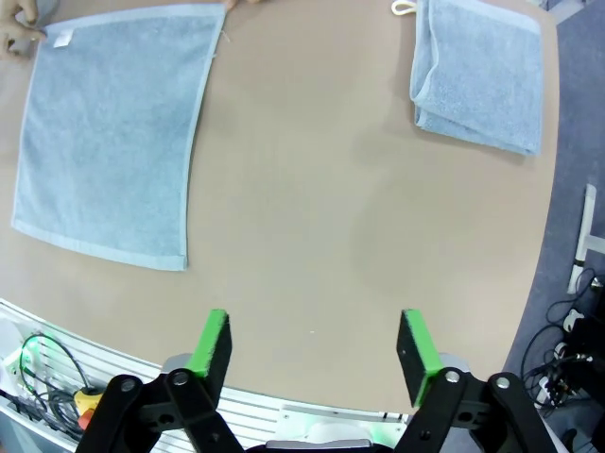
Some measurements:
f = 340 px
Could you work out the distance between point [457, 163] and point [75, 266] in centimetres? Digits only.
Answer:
53.1
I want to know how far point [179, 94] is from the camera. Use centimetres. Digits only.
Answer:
37.5
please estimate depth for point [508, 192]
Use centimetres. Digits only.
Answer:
36.1
